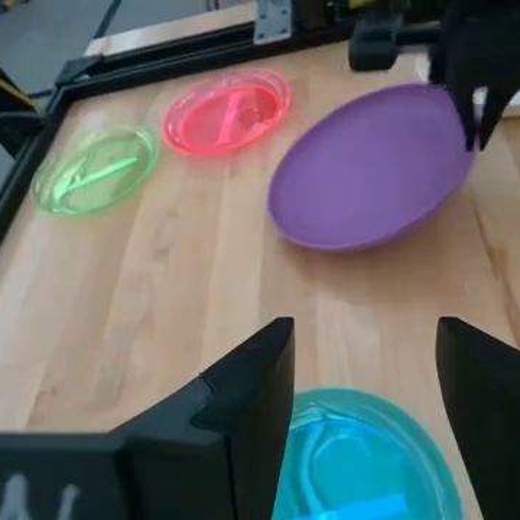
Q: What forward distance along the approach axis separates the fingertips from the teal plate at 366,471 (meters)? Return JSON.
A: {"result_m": 0.137}
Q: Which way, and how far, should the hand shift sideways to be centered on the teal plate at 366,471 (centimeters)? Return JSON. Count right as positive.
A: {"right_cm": 1.7}
